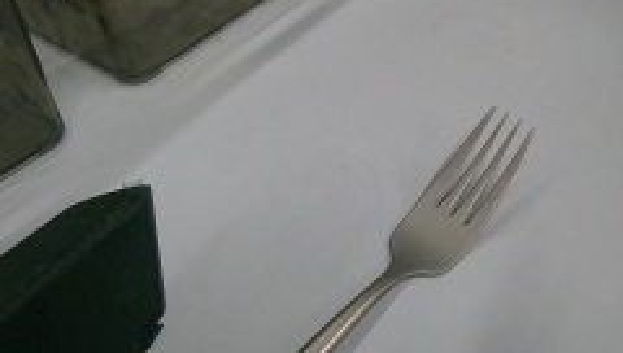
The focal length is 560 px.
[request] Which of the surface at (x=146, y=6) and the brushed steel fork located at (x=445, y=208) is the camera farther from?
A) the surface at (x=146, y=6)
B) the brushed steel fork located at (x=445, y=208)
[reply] A
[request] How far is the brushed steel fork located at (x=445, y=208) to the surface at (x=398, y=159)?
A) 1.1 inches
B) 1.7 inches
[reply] A
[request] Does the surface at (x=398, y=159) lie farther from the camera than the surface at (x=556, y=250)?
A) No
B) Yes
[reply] B
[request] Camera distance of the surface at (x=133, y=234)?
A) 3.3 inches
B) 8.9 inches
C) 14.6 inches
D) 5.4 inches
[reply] A
